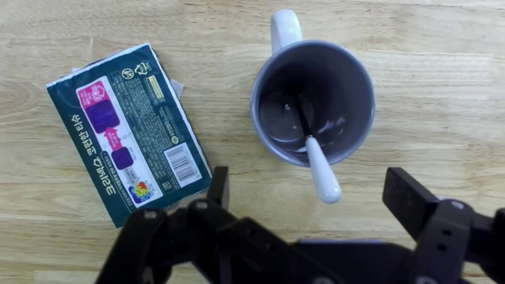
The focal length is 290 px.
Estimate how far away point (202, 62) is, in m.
0.314
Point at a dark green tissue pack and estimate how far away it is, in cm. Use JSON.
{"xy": [115, 98], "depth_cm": 28.2}
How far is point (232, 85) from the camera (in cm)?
31.6
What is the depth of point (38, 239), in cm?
31.4
